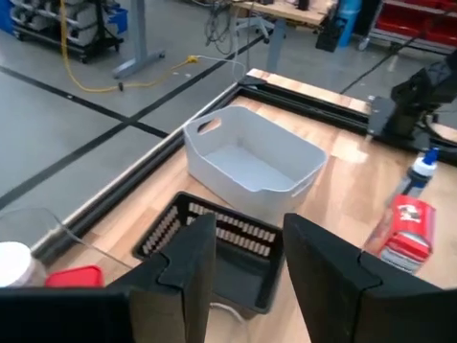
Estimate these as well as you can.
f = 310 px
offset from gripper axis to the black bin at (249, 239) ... 2.3 centimeters right / 15.7 centimeters down
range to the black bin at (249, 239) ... 39.7 centimeters
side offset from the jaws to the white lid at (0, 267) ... 18.2 centimeters left
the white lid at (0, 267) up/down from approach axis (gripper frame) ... 9.3 centimeters down
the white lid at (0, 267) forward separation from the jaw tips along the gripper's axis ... 10.1 centimeters
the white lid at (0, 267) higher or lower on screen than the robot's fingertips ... lower
